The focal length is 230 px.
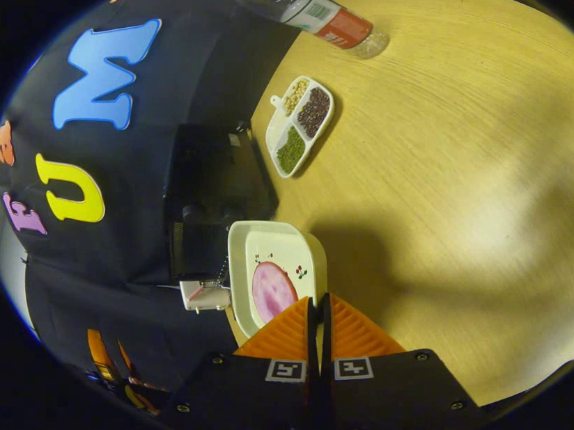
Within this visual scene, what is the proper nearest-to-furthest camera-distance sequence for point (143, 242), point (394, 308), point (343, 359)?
point (343, 359) < point (394, 308) < point (143, 242)

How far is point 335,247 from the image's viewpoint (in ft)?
0.682

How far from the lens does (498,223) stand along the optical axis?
3.27 inches

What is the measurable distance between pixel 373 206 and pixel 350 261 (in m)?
0.060

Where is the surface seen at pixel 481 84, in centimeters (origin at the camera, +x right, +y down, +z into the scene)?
(12.4, -9.8, 7.9)

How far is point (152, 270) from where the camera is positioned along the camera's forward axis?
0.702m

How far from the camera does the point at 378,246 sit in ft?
0.535

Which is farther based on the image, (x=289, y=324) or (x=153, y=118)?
(x=153, y=118)

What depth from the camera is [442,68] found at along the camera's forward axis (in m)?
0.101

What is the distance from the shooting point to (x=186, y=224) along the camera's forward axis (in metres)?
0.260

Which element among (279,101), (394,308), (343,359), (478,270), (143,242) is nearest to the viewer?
(343,359)

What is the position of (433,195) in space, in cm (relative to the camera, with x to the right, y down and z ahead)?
(9.5, -1.4, 12.3)

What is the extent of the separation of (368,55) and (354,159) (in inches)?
5.26

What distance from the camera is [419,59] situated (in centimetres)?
11.7

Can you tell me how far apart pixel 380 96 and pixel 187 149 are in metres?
0.282

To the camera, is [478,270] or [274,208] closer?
[478,270]

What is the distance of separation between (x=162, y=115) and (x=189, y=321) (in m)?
0.900

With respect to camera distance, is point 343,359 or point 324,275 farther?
point 324,275

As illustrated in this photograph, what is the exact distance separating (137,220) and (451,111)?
805 mm

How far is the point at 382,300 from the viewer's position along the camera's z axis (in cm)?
15.4

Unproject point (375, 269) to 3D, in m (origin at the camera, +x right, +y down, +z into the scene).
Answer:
(0.069, 0.050, 0.163)

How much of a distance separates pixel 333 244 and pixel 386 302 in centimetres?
8.2

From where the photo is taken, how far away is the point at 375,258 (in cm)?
16.4
